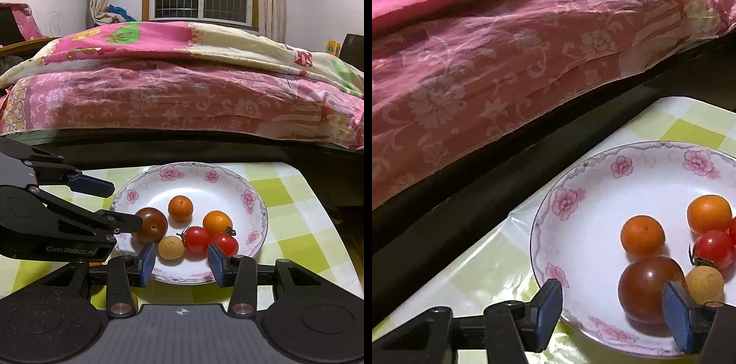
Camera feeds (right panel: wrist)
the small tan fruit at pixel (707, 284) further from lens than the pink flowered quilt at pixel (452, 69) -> No.
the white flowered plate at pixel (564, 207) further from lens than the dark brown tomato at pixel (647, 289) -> Yes.
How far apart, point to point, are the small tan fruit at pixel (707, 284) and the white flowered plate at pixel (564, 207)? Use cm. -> 12.1 centimeters.
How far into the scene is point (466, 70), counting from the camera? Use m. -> 0.239 meters.
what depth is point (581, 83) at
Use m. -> 0.302 meters.
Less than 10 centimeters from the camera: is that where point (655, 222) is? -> No.
